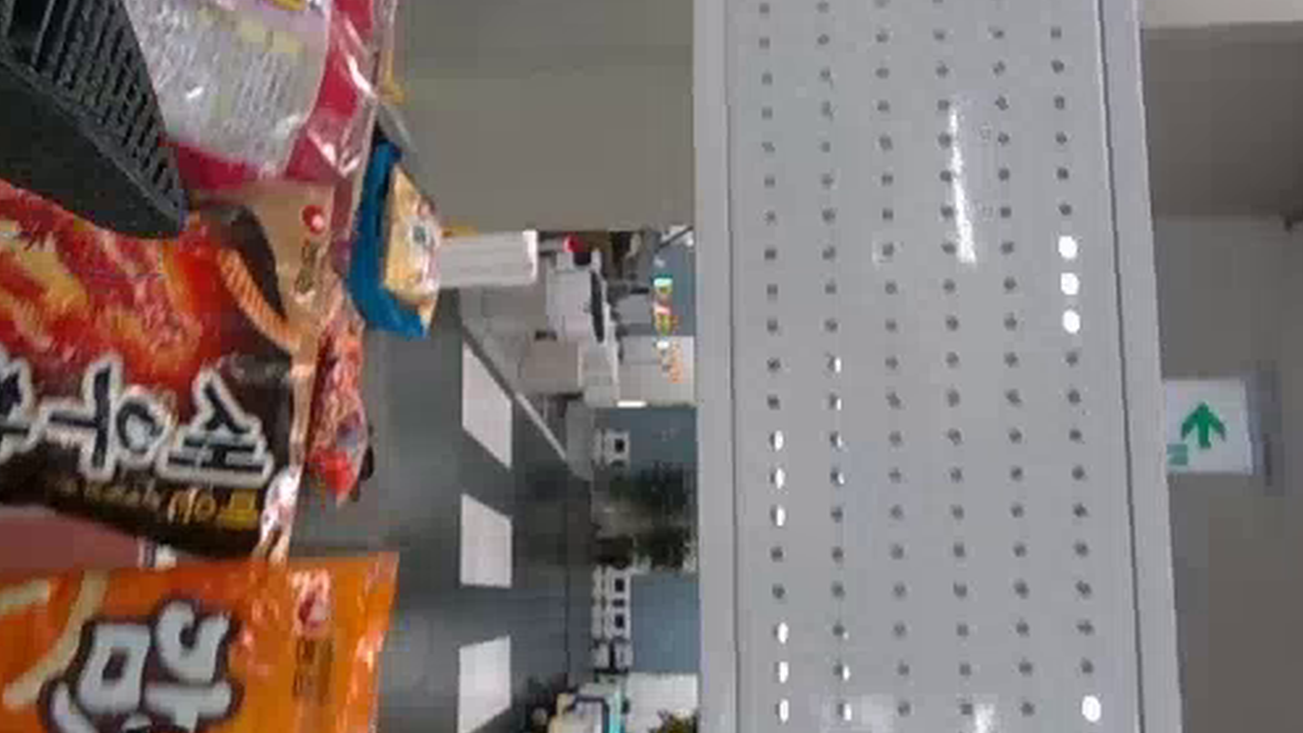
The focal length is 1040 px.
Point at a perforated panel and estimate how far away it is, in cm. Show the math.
Pixel: (949, 508)
Edge pixels: (700, 488), (1165, 479)
Size in the image = √((1165 - 700)² + (488 - 479)²) = 465 px
Physical size ≈ 19.0 cm
Distance = focal length · physical size / size in the image = 1040 · 19.0 / 465 = 42.5 cm
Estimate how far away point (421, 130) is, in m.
1.943
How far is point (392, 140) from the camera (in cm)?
165.6
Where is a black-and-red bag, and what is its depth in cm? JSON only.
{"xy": [24, 342], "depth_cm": 37.6}
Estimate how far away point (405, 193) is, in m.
1.603
